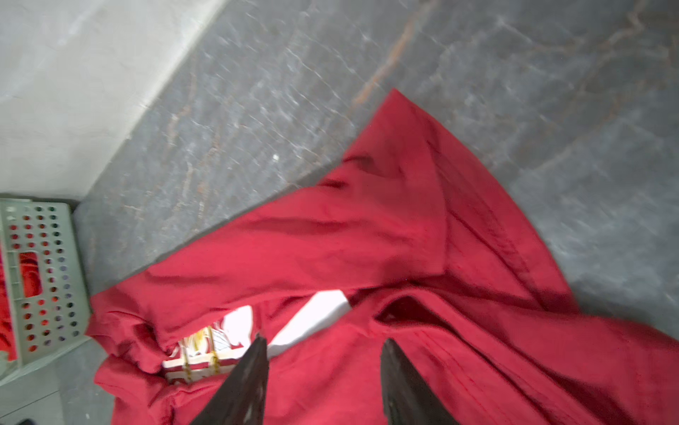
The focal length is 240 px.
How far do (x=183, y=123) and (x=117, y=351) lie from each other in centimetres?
32.6

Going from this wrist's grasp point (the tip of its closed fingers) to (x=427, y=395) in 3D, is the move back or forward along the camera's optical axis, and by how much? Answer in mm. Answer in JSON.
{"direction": "back", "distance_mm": 31}

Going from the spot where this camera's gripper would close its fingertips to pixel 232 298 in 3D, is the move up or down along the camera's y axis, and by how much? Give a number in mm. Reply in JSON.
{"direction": "down", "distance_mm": 24}

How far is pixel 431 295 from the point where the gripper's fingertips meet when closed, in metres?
0.077

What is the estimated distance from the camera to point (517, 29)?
0.419ft

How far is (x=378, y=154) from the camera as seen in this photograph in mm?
153

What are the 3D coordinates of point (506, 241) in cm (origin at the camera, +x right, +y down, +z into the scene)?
(10.0, 1.5, 13.1)

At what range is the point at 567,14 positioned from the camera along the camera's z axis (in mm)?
118

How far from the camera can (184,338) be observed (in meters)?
0.280

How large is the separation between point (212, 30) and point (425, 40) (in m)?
0.212

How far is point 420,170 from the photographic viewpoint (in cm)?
14.4

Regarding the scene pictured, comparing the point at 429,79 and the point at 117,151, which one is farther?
the point at 117,151

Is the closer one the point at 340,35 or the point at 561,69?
the point at 561,69

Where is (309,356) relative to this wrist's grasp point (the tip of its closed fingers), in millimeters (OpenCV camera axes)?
(-12, 58, 98)

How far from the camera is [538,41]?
0.124 meters

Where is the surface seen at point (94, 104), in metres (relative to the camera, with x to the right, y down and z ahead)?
(-0.293, -0.129, 0.302)

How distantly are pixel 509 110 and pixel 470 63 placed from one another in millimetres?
34

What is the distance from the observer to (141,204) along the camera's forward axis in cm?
31.8

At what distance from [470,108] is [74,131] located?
46.8 centimetres

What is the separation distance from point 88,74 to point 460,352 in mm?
430

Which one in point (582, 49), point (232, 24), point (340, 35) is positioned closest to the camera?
point (582, 49)

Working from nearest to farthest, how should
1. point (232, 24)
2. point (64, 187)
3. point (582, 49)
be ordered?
point (582, 49) → point (232, 24) → point (64, 187)

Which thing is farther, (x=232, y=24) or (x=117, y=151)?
(x=117, y=151)

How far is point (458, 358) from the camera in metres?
0.137

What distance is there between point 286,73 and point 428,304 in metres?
0.195

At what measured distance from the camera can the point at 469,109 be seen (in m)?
0.139

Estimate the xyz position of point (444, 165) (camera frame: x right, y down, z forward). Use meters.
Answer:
(0.072, -0.027, 0.144)
